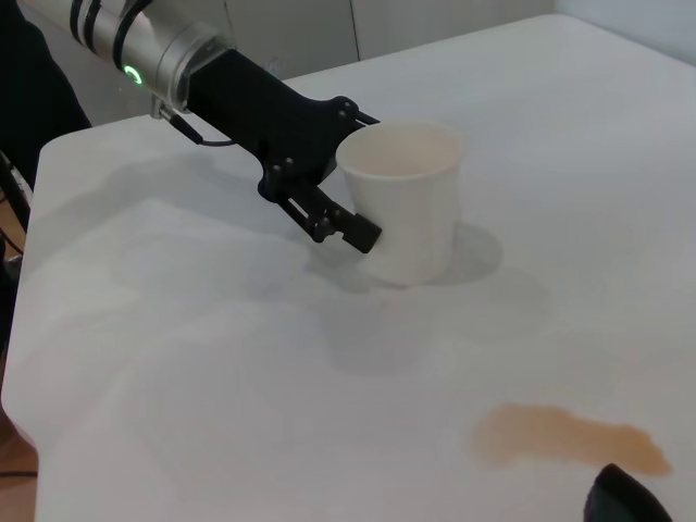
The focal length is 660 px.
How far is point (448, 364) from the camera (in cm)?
34.7
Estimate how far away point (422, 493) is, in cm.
28.9
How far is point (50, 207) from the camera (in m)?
0.536
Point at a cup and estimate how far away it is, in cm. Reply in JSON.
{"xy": [405, 200], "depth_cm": 35.5}
